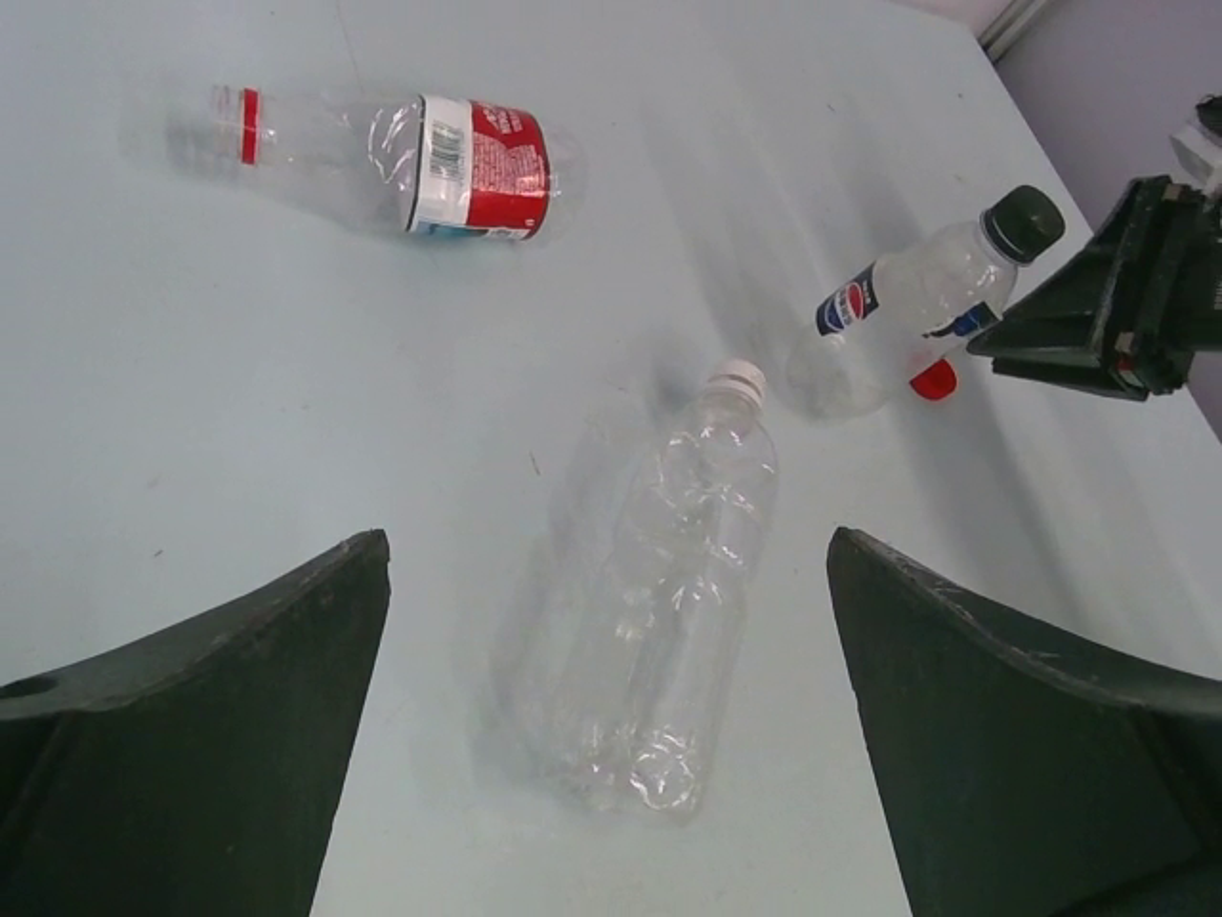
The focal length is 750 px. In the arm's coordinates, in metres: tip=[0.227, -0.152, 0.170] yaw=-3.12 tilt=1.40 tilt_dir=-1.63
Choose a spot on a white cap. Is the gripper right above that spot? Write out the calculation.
White cap: pixel (739, 377)
Spot straight below the gripper: (435, 705)
Offset right in the picture ≈ 0.119 m
Offset up in the picture ≈ 0.152 m
Picture right, in the arm's axes = (cos(yaw), sin(yaw)) = (cos(-3.12), sin(-3.12)) = (-1.000, -0.022)
Picture up, in the arm's axes = (-sin(yaw), cos(yaw)) = (0.022, -1.000)
Move = offset right · picture right + offset up · picture up = 0.119 · (-1.000, -0.022) + 0.152 · (0.022, -1.000) = (-0.116, -0.155) m
Goal = tip + move = (0.227, -0.152) + (-0.116, -0.155) = (0.111, -0.307) m
Distance to move = √((-0.116)² + (-0.155)²) = 0.194 m
Lined up (within 0.02 m)? 0.194 ≥ 0.02, so no
